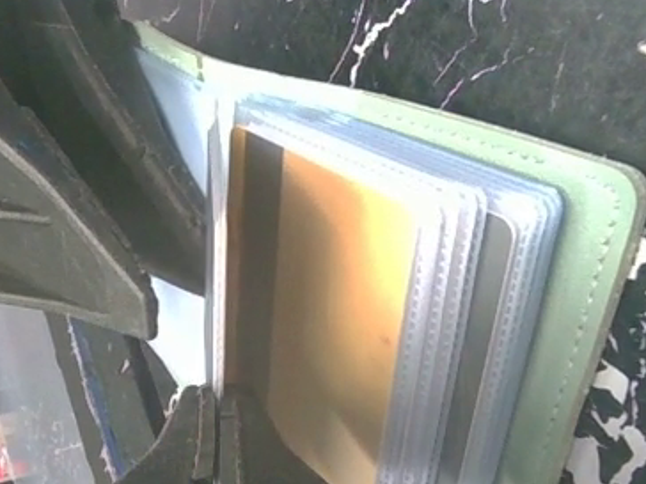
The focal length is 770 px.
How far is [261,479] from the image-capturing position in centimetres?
9.7

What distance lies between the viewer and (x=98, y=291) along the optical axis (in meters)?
0.171

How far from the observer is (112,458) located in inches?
15.63

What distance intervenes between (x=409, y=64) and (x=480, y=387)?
6.6cm

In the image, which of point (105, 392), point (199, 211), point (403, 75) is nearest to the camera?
point (403, 75)

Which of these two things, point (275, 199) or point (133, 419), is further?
point (133, 419)

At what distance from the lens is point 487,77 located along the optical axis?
14.2cm

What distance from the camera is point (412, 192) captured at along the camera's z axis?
127 mm

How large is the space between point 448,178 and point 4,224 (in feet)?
0.376

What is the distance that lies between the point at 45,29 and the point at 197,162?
5.2 cm

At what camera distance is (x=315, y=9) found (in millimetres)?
186

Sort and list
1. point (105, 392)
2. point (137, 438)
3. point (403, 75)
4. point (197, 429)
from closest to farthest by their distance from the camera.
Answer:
point (197, 429) → point (403, 75) → point (137, 438) → point (105, 392)

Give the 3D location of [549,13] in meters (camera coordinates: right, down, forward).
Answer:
(0.035, -0.036, 0.130)

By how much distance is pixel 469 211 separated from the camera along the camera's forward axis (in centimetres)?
12.2

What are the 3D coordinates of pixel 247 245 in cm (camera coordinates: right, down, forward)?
(-1.6, 0.1, 16.1)

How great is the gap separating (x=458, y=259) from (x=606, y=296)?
0.076ft

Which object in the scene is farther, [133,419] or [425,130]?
[133,419]

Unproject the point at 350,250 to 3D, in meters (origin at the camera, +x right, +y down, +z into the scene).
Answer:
(0.005, 0.002, 0.141)

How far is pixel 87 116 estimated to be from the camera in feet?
0.620

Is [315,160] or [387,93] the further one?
[387,93]

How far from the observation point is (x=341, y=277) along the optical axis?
0.144 meters

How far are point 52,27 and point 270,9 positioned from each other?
0.182 feet

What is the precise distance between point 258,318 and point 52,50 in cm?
8.7
